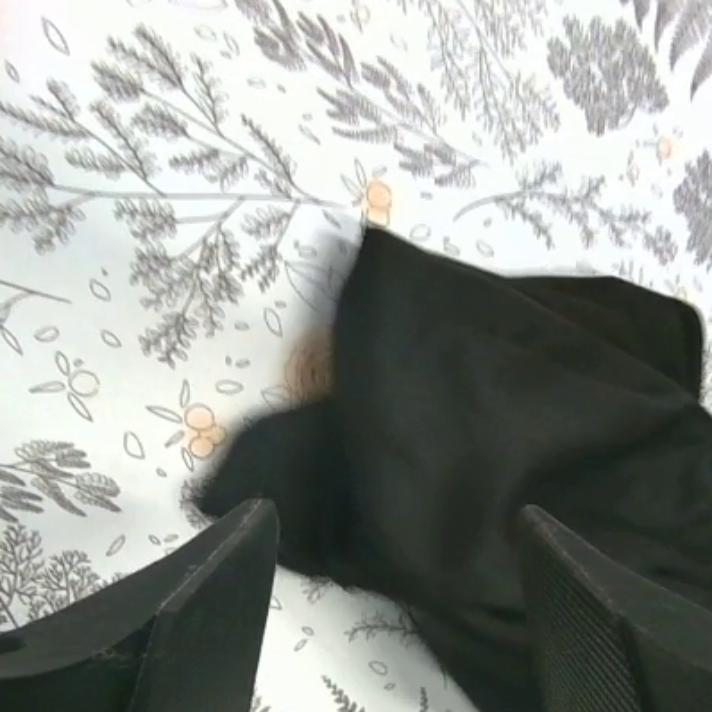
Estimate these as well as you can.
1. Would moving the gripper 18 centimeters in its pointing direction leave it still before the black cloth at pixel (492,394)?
No.
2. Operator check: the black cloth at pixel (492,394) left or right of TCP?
Right.
